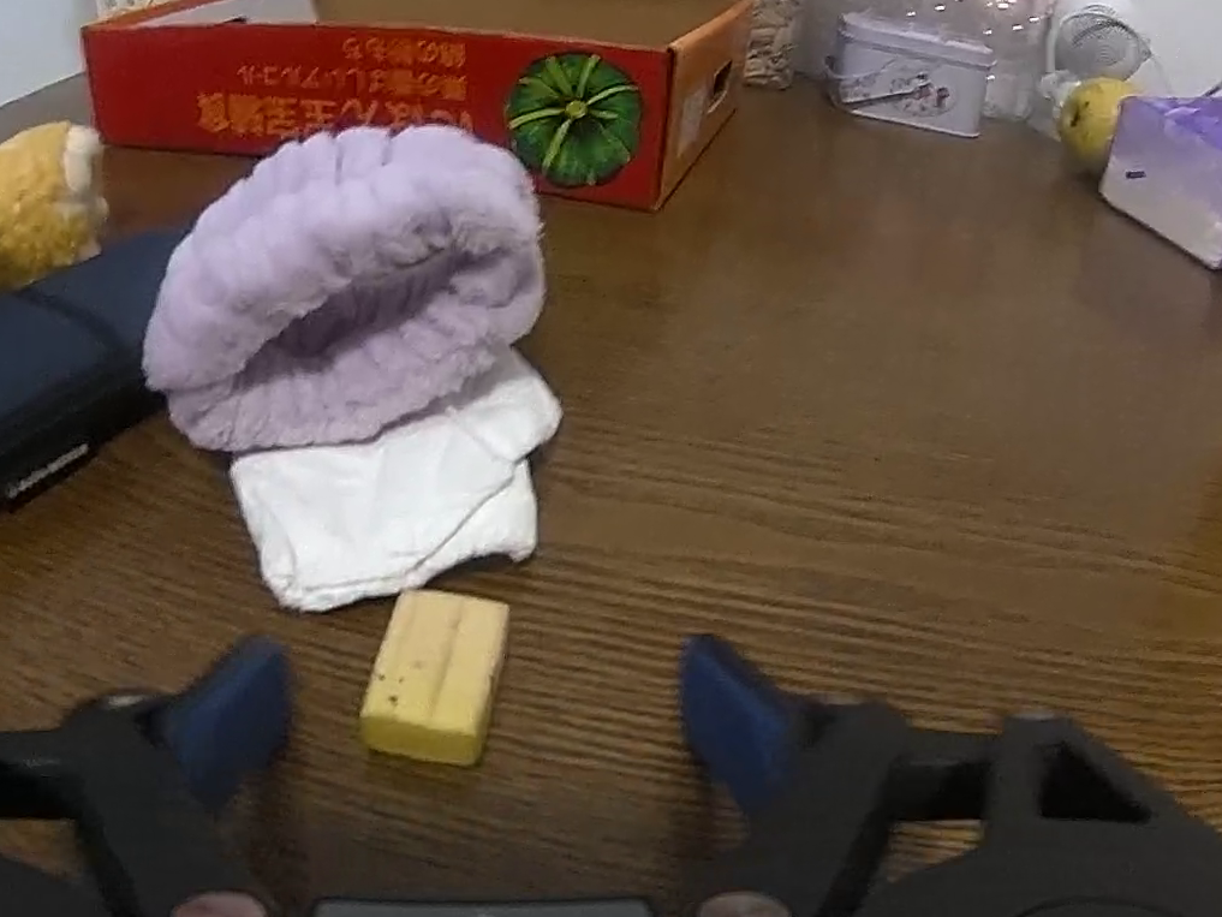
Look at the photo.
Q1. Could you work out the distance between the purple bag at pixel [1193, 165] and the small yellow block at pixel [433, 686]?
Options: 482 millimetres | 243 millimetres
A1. 482 millimetres

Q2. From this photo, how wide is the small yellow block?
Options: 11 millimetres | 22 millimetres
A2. 22 millimetres

